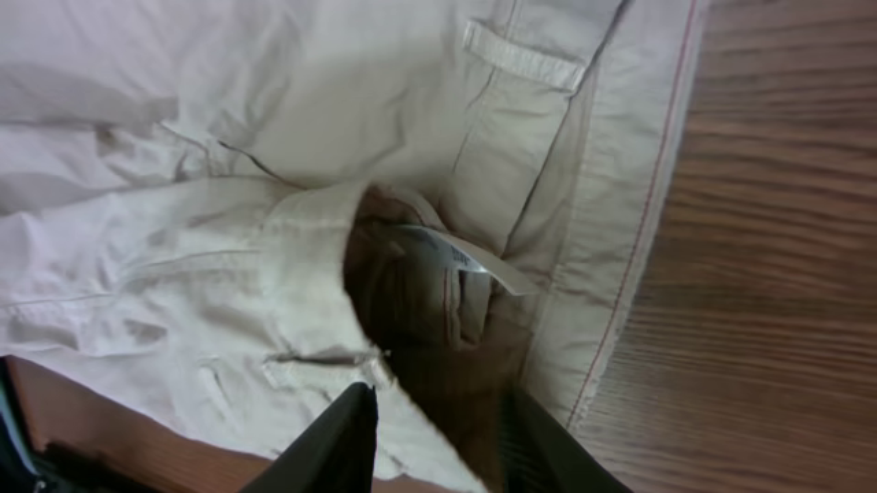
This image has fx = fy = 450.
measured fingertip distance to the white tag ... 11.9 centimetres
